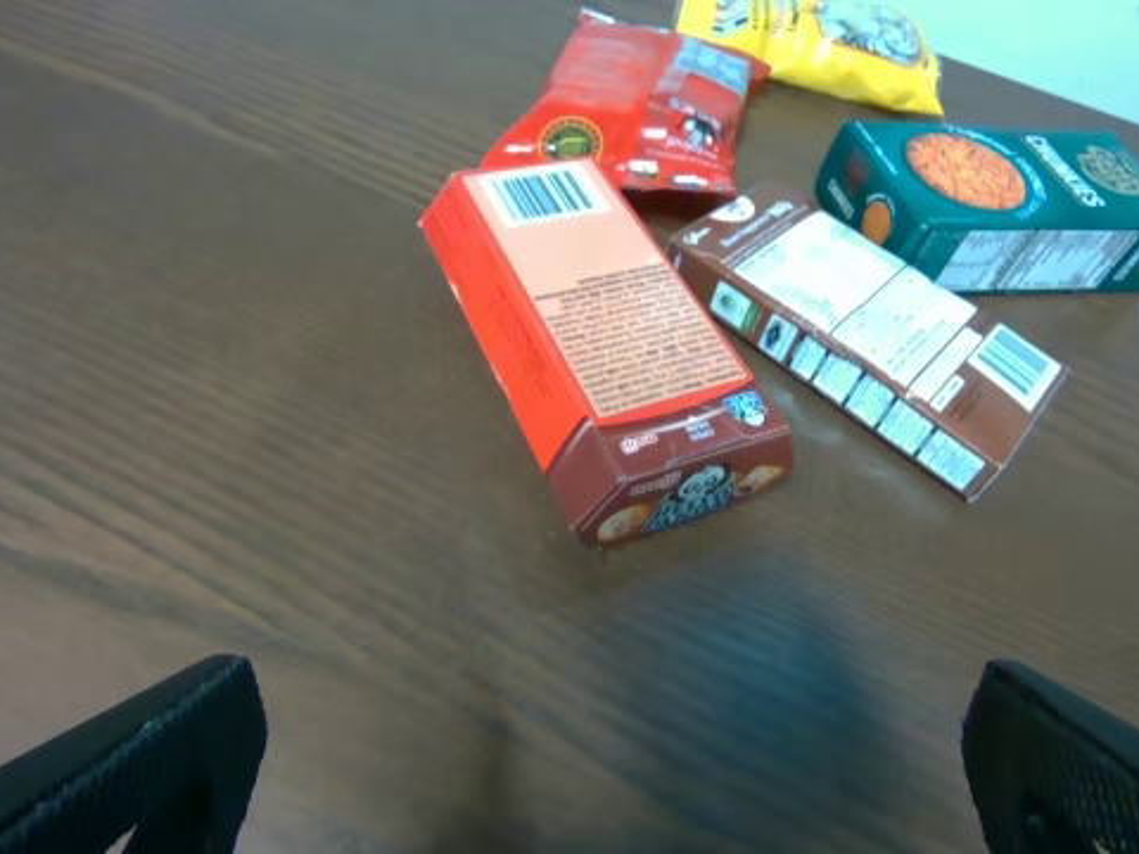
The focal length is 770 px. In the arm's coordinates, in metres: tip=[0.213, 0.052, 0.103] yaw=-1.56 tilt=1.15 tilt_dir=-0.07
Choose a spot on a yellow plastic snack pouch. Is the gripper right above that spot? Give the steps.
Yellow plastic snack pouch: at (843, 48)
Going straight down, the gripper lands: below the picture
Gap right in the picture ≈ 0.150 m
Gap up in the picture ≈ 0.406 m
Picture right, in the arm's axes = (cos(yaw), sin(yaw)) = (cos(-1.56), sin(-1.56)) = (0.011, -1.000)
Picture up, in the arm's axes = (-sin(yaw), cos(yaw)) = (1.000, 0.011)
Move = gap right × picture right + gap up × picture up = 0.150 × (0.011, -1.000) + 0.406 × (1.000, 0.011) = (0.408, -0.146) m
New position = tip + move = (0.213, 0.052) + (0.408, -0.146) = (0.621, -0.094) m
Distance to move = √(0.408² + (-0.146)²) = 0.433 m
Lined up (within 0.02 m)? 0.433 ≥ 0.02, so no
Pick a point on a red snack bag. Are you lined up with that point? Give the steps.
Red snack bag: at (641, 98)
Going straight down, the gripper lands: below the picture
Gap right in the picture ≈ 0.031 m
Gap up in the picture ≈ 0.310 m
Picture right, in the arm's axes = (cos(yaw), sin(yaw)) = (cos(-1.56), sin(-1.56)) = (0.011, -1.000)
Picture up, in the arm's axes = (-sin(yaw), cos(yaw)) = (1.000, 0.011)
Move = gap right × picture right + gap up × picture up = 0.031 × (0.011, -1.000) + 0.310 × (1.000, 0.011) = (0.310, -0.028) m
New position = tip + move = (0.213, 0.052) + (0.310, -0.028) = (0.523, 0.024) m
Distance to move = √(0.310² + (-0.028)²) = 0.311 m
Lined up (within 0.02 m)? 0.311 ≥ 0.02, so no
